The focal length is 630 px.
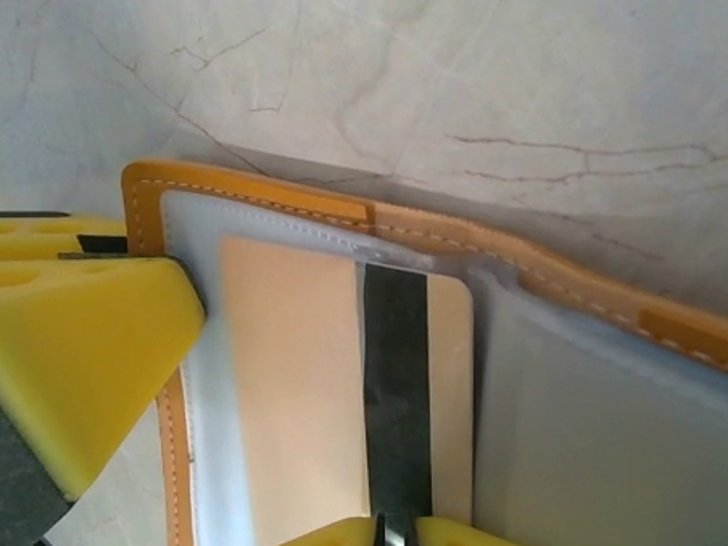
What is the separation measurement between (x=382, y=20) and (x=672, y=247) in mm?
46

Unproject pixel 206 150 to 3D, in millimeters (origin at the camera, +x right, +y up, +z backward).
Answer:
(-29, 23, -120)

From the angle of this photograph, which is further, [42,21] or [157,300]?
[42,21]

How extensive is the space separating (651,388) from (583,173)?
2.5cm

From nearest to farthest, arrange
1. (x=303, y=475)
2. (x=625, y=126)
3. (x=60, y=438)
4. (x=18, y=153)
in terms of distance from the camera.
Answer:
(x=625, y=126) < (x=60, y=438) < (x=303, y=475) < (x=18, y=153)

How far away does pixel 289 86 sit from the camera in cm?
10.0

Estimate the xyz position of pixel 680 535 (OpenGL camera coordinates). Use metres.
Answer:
(0.035, -0.029, -0.067)

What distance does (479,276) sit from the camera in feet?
0.26

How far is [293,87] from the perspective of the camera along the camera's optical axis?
0.326 ft

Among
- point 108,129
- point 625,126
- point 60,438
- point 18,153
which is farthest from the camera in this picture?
point 18,153

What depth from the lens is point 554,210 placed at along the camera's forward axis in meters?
0.08

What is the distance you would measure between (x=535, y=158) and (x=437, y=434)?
1.58 inches

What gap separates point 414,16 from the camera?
0.266ft

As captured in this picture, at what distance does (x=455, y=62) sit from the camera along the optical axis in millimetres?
79

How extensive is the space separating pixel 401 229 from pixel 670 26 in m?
0.04

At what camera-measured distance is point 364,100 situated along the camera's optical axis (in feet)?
0.30

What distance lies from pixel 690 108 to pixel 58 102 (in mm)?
141

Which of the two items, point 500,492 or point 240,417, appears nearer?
point 500,492

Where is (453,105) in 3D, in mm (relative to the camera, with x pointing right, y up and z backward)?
(11, 21, -81)

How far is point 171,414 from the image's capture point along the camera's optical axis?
14.3 centimetres

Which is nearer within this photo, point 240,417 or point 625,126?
point 625,126

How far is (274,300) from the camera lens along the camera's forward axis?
108mm
